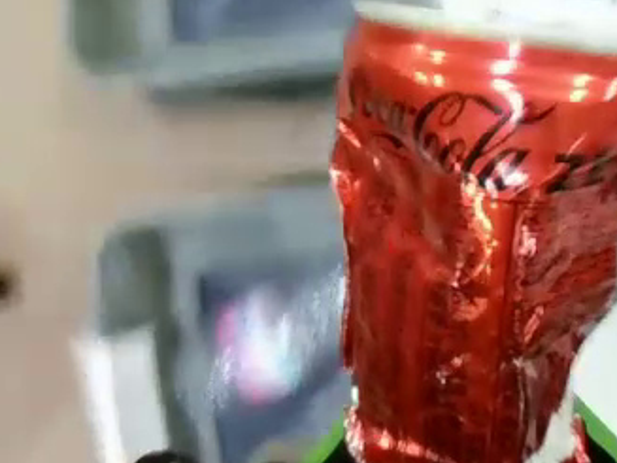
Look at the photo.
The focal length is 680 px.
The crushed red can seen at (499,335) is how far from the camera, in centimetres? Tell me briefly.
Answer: Around 9.2 centimeters.
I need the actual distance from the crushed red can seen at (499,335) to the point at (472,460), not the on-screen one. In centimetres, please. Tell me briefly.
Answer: roughly 2.4 centimeters
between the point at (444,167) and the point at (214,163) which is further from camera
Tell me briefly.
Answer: The point at (214,163) is more distant.
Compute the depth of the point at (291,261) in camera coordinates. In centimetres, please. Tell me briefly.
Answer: That's 42.2 centimeters.
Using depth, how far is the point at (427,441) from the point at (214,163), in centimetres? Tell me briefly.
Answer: The distance is about 36.9 centimeters.
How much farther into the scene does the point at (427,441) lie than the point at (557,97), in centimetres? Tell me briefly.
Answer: 2.4 centimeters more distance.
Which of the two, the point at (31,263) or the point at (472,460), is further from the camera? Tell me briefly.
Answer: The point at (31,263) is more distant.
